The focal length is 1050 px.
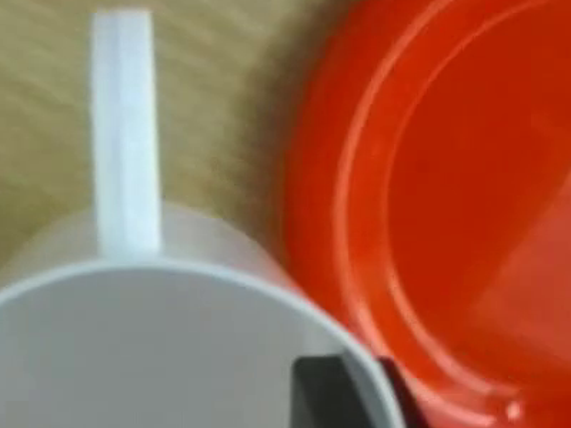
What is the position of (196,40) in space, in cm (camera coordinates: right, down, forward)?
(-1.9, -3.5, 21.8)

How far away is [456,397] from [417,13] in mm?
84

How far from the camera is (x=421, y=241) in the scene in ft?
0.76

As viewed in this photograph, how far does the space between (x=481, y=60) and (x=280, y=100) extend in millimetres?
42

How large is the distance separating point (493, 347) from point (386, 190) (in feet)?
0.15

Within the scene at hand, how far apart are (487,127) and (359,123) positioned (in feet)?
0.10

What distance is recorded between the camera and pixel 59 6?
0.692 feet

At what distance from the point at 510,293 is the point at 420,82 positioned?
0.05 metres

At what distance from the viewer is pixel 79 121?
0.709 feet

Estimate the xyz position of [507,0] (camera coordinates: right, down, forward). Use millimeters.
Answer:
(44, -43, 223)

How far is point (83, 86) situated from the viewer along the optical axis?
215 millimetres

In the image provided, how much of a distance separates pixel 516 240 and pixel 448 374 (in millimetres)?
33

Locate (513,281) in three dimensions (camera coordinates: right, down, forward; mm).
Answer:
(49, 15, 236)

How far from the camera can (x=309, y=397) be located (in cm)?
15.4

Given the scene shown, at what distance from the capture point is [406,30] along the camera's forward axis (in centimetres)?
21.7

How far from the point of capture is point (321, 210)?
220 millimetres

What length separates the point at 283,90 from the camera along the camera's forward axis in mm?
223

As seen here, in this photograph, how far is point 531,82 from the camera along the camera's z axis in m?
0.23
